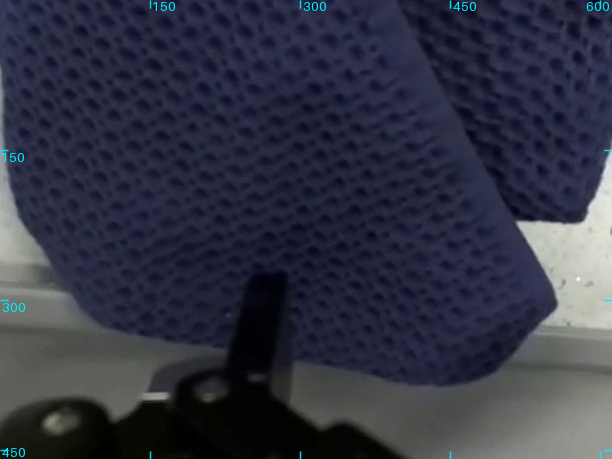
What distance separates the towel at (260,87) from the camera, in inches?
~7.2 inches.

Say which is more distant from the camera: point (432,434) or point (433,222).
Point (432,434).

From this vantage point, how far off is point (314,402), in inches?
~10.5 inches.

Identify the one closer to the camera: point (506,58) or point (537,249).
Point (506,58).

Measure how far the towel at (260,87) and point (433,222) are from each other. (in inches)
~2.0 inches.

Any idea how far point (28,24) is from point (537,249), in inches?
~6.1 inches.

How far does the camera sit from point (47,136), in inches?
~8.1 inches.

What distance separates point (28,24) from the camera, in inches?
~7.6 inches.

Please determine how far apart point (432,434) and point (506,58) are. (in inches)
~5.3 inches.

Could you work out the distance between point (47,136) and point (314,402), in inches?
~4.6 inches.

